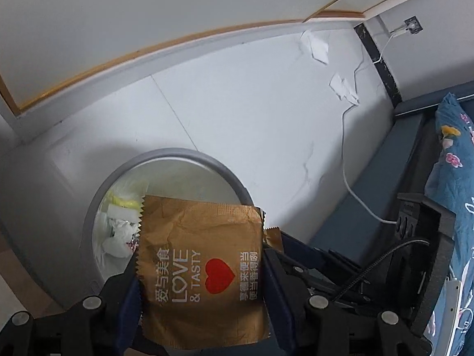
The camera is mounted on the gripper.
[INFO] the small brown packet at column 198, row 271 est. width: 0.048 m
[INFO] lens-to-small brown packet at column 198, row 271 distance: 0.091 m
